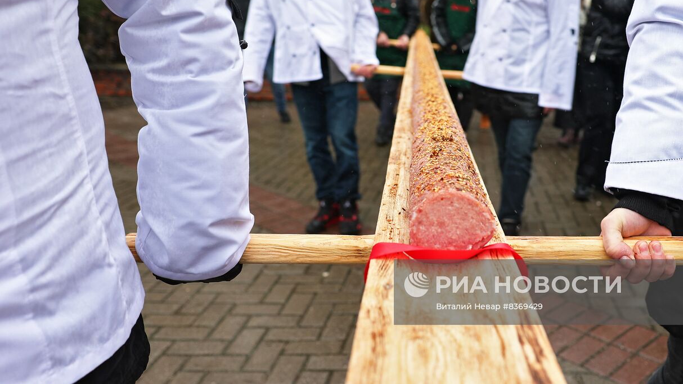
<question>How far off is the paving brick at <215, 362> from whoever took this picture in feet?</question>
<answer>approximately 8.9 ft</answer>
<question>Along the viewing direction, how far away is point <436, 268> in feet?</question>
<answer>approximately 4.9 ft</answer>
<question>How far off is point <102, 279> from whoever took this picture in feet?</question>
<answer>approximately 4.7 ft</answer>
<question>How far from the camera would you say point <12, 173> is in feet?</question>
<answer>approximately 4.3 ft</answer>
